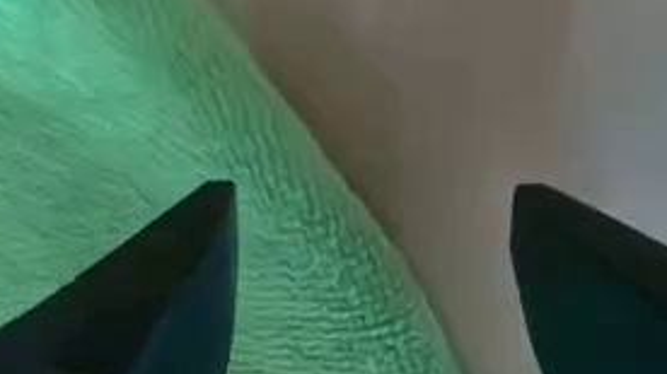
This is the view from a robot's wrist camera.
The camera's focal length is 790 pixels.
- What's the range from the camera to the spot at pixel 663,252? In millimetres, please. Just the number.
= 90
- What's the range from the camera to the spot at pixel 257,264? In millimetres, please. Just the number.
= 132
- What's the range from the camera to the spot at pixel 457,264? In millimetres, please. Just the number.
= 130
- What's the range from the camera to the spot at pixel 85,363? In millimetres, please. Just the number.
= 62
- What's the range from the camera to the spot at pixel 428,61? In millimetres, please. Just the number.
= 120
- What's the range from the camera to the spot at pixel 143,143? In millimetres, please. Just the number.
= 130
